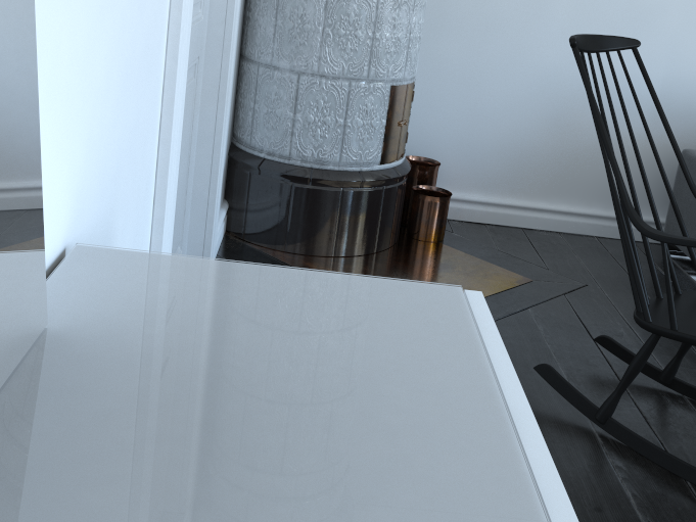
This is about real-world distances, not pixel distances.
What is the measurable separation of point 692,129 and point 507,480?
6025 mm

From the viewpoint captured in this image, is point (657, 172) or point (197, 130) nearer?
point (197, 130)

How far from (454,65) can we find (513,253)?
860 millimetres

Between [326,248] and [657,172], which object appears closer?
[326,248]

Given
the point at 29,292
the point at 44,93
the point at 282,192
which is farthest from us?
the point at 282,192

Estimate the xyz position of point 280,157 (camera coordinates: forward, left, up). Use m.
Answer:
(3.33, 0.25, 0.38)

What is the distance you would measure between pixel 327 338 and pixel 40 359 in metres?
3.03

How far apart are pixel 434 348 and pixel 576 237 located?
591cm

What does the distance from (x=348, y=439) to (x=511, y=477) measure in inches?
68.0

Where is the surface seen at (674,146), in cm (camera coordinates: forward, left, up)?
(255, -94, 33)

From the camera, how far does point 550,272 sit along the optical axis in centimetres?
359

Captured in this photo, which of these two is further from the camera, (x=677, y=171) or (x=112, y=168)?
(x=677, y=171)

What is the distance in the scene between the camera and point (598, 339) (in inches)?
111

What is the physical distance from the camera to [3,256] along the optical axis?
82 cm

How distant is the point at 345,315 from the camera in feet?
33.2

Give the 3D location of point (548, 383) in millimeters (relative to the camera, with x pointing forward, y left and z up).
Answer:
(2666, -584, -353)

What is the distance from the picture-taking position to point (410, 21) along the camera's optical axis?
3.27 meters

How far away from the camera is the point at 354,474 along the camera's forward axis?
9630 mm

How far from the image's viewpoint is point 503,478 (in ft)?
30.7

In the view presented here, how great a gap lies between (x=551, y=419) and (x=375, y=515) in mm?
7307

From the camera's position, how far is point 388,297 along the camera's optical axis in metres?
10.1

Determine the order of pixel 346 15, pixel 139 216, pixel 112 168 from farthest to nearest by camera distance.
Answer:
pixel 346 15, pixel 139 216, pixel 112 168

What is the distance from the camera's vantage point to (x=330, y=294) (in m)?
10.2
